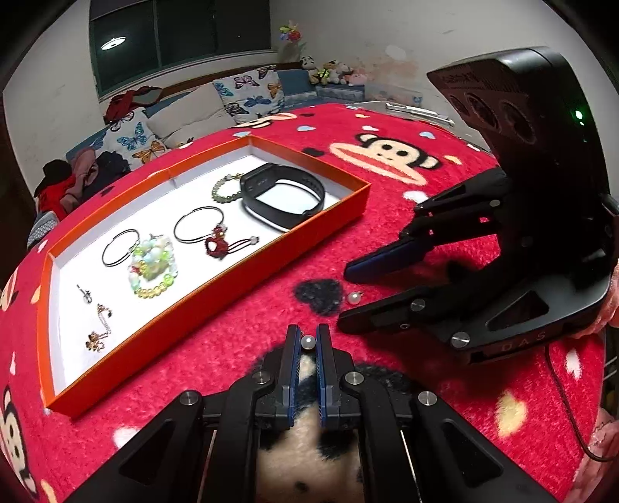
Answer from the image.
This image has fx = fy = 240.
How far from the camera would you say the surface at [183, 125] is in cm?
125.0
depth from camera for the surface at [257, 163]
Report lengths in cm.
26.9
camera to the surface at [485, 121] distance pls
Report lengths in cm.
7.1
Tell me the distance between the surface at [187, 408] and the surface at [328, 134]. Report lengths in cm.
38.8
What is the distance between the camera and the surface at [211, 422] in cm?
6.2
